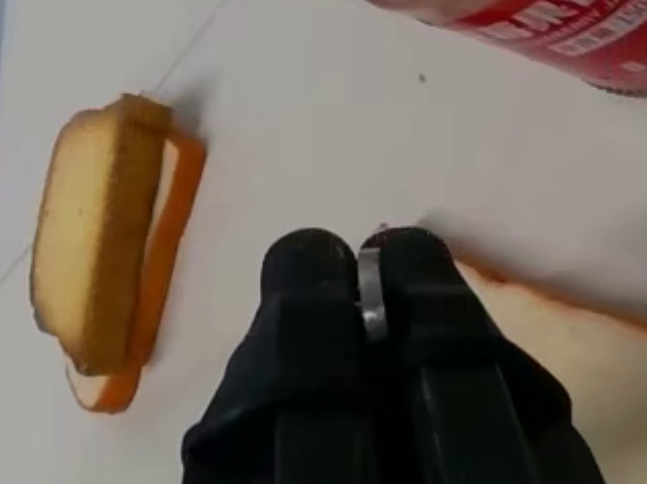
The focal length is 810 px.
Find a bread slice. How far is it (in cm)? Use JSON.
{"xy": [106, 163], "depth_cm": 33.3}
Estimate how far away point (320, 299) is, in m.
0.08
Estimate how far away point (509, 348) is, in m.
0.07
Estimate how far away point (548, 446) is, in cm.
6.6
